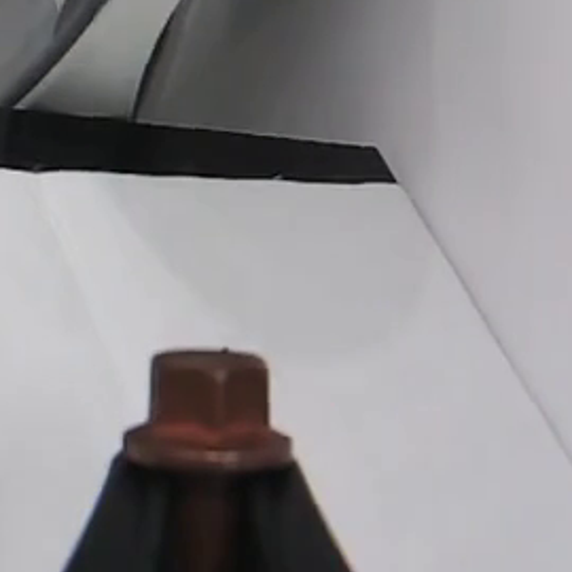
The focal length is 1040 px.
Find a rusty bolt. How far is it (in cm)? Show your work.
Location: (206, 424)
Edges: (208, 350), (208, 471)
Apparent size = 471 - 350 = 121 px
Actual size ≈ 1.2 cm
Distance = focal length × actual size / apparent size = 1040 × 1.2 / 121 = 10.3 cm
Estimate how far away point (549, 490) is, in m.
0.516
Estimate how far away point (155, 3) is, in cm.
53.2
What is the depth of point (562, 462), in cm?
53.7
